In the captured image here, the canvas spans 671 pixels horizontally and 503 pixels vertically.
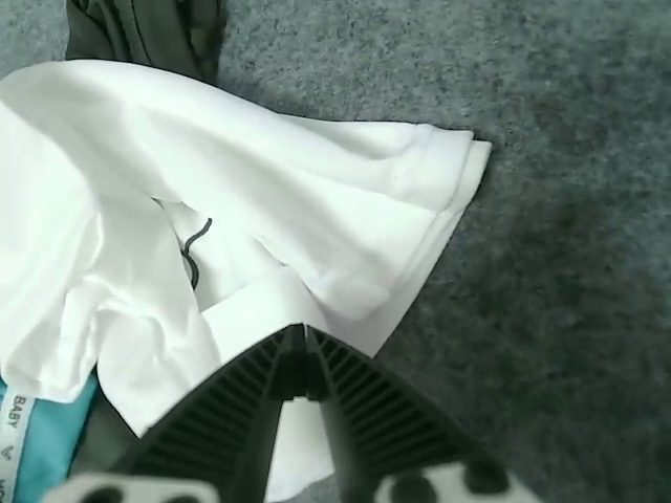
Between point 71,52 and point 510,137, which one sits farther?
point 71,52

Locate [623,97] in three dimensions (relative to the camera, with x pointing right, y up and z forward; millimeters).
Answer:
(91, 48, 149)

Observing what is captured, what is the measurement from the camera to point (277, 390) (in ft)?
0.350

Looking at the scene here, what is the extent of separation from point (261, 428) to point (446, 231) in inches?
3.58

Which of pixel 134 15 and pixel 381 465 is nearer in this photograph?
pixel 381 465

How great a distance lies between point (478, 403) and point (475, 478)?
0.073 metres

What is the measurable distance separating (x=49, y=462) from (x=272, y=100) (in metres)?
0.165

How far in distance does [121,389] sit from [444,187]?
0.114 metres

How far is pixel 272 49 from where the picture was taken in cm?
20.4

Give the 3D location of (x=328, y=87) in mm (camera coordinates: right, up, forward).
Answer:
(-2, 65, 189)

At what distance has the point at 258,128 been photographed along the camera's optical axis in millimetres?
165

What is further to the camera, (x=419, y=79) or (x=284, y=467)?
(x=419, y=79)

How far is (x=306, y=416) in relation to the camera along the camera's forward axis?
12.9 cm

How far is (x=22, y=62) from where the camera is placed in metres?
0.265

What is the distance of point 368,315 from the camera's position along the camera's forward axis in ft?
0.483

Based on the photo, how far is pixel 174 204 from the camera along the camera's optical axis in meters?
0.171

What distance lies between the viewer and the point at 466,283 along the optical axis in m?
0.153

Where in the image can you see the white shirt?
(211, 210)
